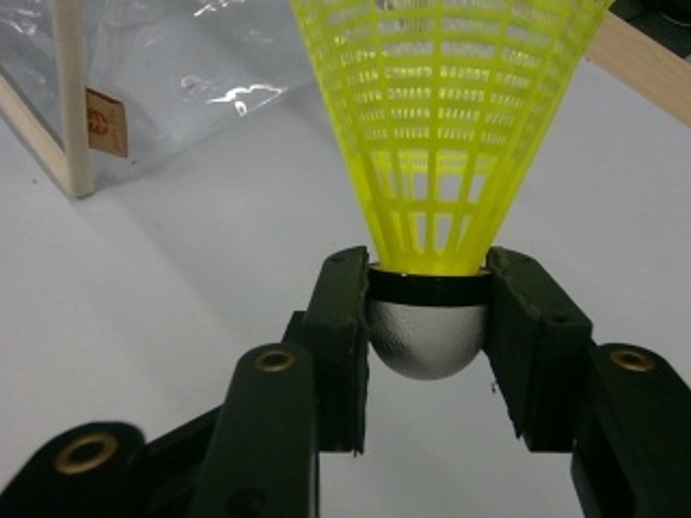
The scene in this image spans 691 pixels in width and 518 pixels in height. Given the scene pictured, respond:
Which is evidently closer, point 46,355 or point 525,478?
point 525,478

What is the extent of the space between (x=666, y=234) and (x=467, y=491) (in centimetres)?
18.3

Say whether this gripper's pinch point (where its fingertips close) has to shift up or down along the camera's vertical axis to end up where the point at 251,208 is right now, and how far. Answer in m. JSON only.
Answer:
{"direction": "up", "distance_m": 0.036}

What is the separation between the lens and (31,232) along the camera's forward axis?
247 mm

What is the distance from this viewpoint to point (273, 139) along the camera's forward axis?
0.912 ft

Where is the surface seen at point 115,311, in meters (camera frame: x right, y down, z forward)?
(-0.106, 0.025, 0.228)

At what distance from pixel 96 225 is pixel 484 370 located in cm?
20.7

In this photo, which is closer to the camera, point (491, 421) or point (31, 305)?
point (491, 421)

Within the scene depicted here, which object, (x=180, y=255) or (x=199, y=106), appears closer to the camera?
(x=180, y=255)

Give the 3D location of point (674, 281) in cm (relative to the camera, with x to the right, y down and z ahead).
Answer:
(17.9, 1.2, 23.8)

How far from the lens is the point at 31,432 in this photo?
0.665 feet

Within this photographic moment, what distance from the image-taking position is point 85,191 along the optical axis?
9.94 inches

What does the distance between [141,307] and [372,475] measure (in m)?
0.131

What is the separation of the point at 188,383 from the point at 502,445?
0.141 metres

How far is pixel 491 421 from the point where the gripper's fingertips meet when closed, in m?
0.123

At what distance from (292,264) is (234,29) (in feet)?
0.598

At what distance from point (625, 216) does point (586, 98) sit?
0.093 metres

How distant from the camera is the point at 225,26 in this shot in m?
0.321

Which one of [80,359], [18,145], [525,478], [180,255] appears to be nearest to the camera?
[525,478]

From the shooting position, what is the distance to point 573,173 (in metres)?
0.270

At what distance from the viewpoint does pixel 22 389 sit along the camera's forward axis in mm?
211

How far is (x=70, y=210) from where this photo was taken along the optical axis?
0.830 ft

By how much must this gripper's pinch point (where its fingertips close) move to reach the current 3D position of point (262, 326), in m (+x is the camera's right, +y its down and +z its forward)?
(-0.058, 0.024, 0.114)

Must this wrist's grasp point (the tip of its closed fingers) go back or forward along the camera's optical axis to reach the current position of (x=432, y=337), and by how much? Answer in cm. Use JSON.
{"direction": "back", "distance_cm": 2.6}

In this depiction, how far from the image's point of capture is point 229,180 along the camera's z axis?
26.4 centimetres

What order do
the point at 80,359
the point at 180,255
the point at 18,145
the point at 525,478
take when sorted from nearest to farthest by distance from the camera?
the point at 525,478, the point at 80,359, the point at 180,255, the point at 18,145

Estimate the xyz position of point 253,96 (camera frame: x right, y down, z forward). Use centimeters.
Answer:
(-5.6, -10.0, 29.3)
